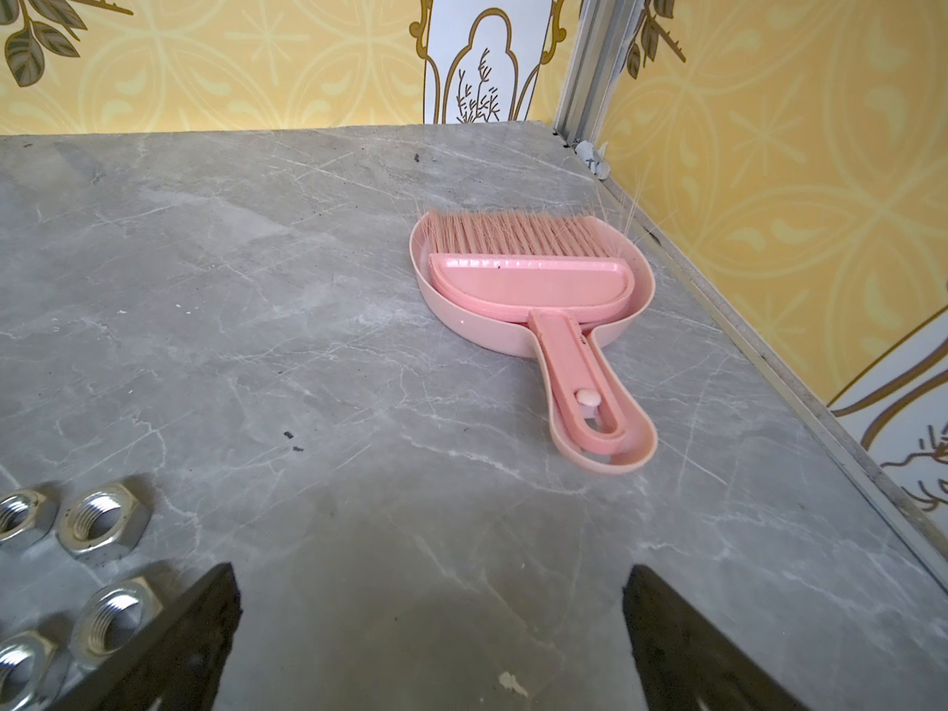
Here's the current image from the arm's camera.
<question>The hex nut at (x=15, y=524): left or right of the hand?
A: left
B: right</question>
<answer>A</answer>
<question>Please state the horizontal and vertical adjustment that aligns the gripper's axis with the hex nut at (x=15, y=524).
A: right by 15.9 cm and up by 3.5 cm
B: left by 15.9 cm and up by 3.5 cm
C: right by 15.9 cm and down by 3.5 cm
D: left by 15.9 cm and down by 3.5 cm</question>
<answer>D</answer>
